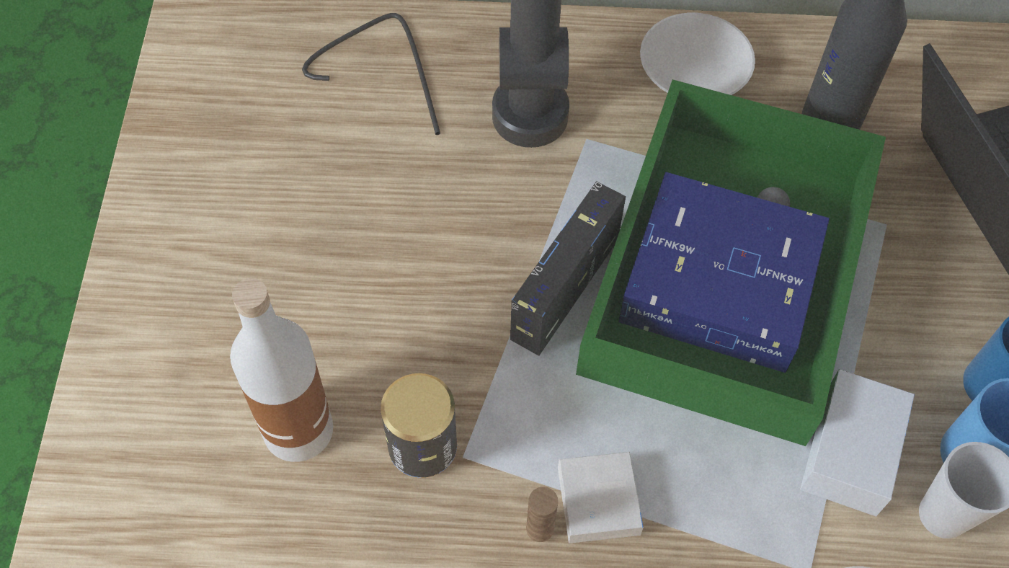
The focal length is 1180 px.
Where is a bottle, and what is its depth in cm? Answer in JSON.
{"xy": [279, 377], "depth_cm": 109.2}
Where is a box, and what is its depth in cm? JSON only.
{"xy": [566, 268], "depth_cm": 127.1}
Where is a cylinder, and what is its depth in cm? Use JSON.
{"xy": [541, 514], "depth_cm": 114.5}
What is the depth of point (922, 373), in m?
1.32
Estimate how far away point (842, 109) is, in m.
1.42
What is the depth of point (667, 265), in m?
1.31
